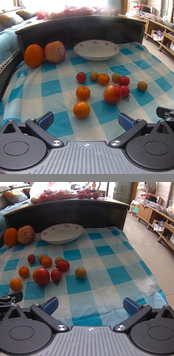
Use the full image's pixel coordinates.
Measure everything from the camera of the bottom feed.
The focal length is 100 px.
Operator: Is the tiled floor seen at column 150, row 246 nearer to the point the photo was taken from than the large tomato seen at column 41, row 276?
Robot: no
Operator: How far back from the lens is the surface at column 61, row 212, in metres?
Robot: 0.394 m
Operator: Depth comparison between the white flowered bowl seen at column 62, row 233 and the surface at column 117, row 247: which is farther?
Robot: the white flowered bowl seen at column 62, row 233
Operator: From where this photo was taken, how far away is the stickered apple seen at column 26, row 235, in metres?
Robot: 0.325 m
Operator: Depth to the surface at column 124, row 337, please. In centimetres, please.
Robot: 4.3 cm
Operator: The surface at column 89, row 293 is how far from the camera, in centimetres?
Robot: 22.2 cm
